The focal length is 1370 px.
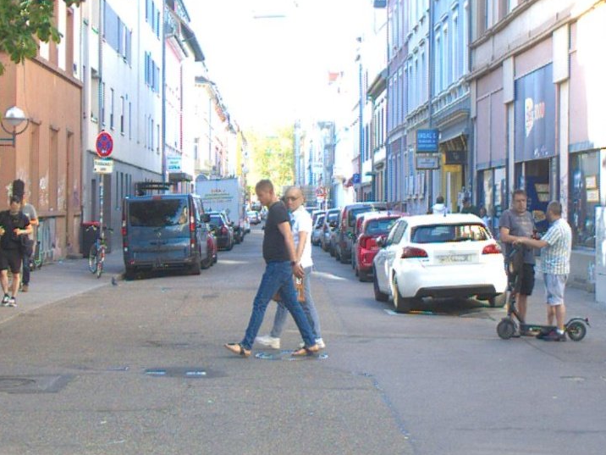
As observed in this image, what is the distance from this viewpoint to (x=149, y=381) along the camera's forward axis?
39.8 feet

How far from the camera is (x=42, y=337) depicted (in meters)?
16.4

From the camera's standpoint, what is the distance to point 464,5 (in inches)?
1628

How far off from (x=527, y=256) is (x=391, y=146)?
173 ft

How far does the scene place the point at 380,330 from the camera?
1780cm

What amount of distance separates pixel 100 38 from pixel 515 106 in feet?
62.6

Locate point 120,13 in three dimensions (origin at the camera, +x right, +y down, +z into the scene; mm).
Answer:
(-7121, -7928, 53127)

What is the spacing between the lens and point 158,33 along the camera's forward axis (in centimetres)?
7249

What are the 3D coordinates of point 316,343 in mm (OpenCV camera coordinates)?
(146, 1180, 14613)

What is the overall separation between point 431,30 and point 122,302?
28.7 metres

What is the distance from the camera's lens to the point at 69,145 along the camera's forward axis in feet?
133

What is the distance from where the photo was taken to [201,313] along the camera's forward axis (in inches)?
800

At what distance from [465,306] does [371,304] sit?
1.59 m

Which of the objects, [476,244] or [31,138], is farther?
[31,138]

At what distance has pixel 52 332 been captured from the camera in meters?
17.2

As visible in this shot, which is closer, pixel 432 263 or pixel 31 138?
pixel 432 263

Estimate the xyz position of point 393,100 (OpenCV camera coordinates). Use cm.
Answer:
(447, -594, 6690)

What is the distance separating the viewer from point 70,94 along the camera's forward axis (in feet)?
131

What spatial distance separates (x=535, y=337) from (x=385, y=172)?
55026 mm

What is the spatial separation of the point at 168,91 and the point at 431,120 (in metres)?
30.5
